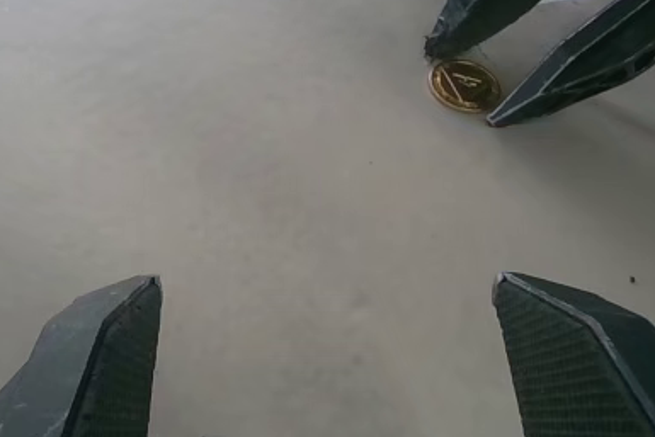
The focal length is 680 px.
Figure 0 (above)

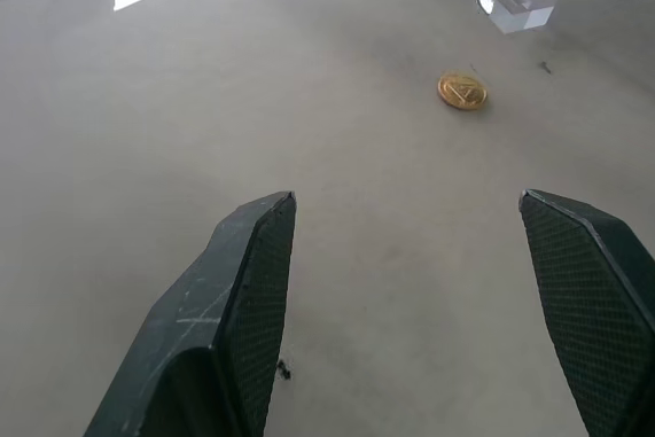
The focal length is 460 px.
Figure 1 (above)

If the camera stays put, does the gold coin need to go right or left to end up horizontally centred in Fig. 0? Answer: left
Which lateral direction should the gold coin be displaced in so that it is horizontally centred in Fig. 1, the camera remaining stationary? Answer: left
